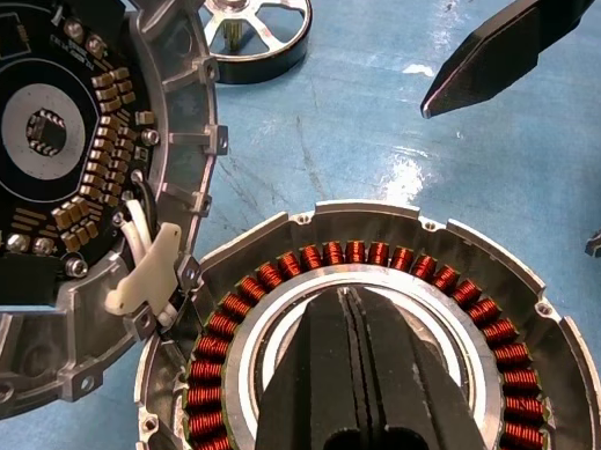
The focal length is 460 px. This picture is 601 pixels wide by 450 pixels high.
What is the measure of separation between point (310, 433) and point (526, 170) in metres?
0.162

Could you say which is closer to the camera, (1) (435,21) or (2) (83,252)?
(2) (83,252)

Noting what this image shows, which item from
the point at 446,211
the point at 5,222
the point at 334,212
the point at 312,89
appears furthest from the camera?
the point at 312,89

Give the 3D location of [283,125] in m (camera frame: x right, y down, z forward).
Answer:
(-0.007, -0.044, 0.204)

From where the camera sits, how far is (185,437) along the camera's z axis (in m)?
0.093

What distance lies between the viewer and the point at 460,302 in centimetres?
11.3

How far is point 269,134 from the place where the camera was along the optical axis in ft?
0.654

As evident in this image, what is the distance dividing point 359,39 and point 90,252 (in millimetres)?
212

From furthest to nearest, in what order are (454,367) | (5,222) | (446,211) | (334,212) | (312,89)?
(312,89)
(446,211)
(334,212)
(454,367)
(5,222)

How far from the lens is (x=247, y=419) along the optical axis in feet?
0.303

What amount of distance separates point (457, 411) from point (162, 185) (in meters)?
0.073

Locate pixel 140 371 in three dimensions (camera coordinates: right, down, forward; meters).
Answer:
(-0.033, 0.031, 0.094)

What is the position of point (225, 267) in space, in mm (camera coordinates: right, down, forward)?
(-19, 11, 118)

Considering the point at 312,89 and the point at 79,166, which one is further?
the point at 312,89

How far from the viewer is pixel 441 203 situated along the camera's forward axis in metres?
0.173

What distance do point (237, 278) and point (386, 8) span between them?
0.227 meters

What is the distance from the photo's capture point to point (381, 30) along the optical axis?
26.3cm

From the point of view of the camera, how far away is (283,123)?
20.5 cm

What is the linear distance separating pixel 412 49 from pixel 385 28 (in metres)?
0.027

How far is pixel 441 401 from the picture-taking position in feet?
0.214

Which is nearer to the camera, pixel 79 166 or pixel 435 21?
pixel 79 166

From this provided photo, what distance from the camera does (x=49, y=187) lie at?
79 mm

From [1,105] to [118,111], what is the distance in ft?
0.079
